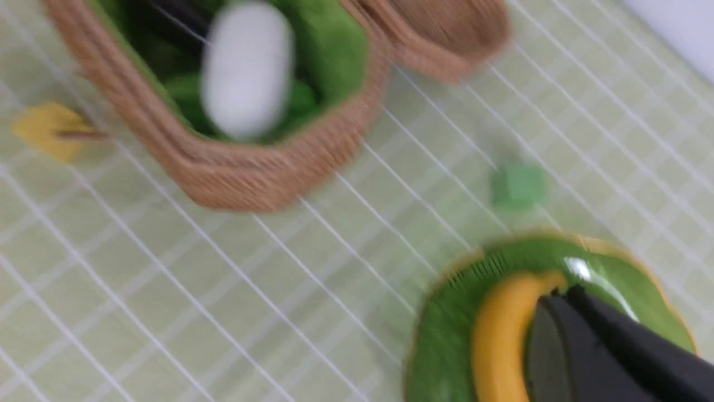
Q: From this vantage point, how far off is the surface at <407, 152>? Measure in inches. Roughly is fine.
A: Looks like 19 in.
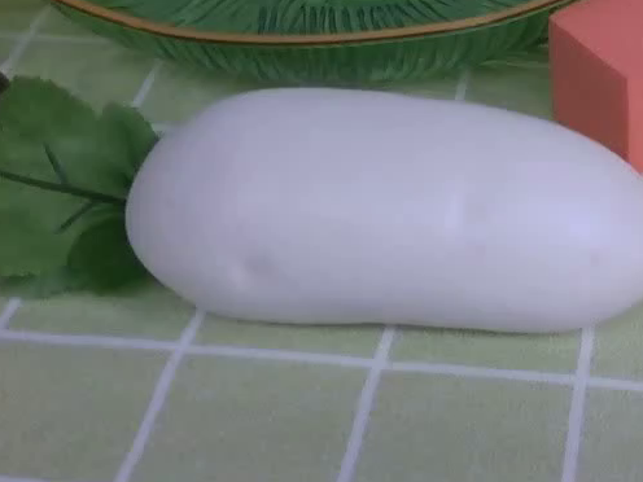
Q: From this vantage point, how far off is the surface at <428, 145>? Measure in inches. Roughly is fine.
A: Looks like 10 in.
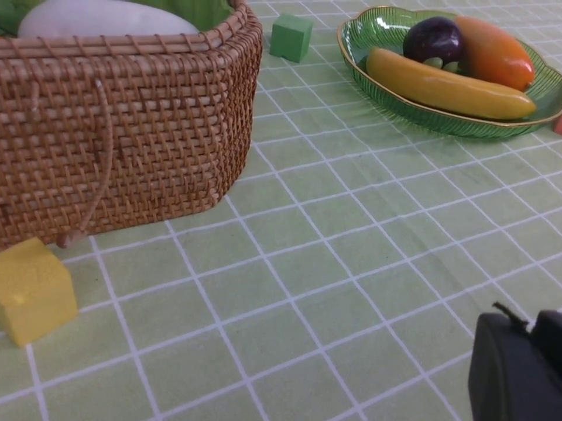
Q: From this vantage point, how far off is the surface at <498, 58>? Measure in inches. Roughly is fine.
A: Looks like 21 in.
